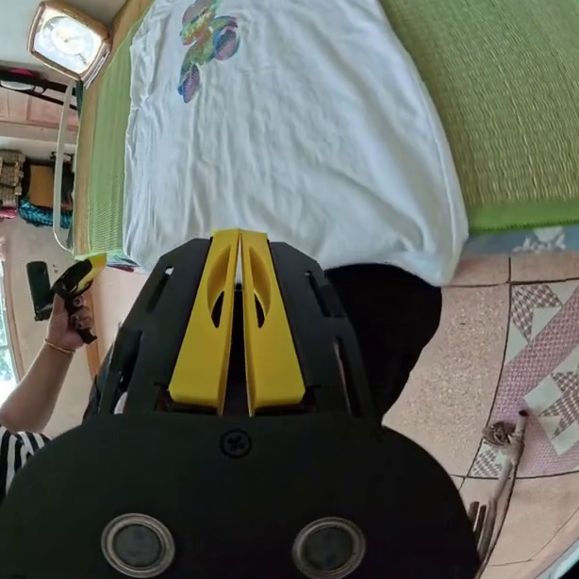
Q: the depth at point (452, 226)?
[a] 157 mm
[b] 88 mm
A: a
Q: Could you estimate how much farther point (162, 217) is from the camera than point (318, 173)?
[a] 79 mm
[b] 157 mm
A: b
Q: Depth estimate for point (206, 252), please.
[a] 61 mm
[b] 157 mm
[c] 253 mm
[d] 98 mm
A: d
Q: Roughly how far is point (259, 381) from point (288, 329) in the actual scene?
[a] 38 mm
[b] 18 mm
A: b
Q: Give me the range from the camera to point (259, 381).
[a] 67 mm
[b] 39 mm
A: a
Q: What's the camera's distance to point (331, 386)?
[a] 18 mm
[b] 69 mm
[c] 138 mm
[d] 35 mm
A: b
